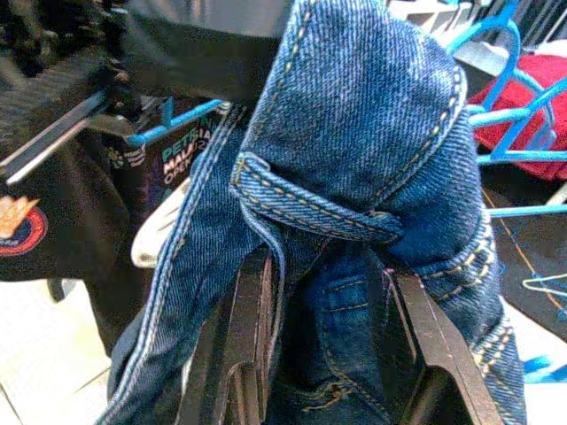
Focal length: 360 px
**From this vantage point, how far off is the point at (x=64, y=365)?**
I'd estimate 30.6 inches.

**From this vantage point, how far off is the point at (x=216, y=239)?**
I'd estimate 4.7 inches.

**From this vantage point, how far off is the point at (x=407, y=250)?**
I'd estimate 4.1 inches.

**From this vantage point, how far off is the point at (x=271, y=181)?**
I'd estimate 3.5 inches.

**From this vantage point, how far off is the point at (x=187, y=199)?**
I'd estimate 4.5 inches.

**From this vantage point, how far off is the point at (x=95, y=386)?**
I'd estimate 29.9 inches.

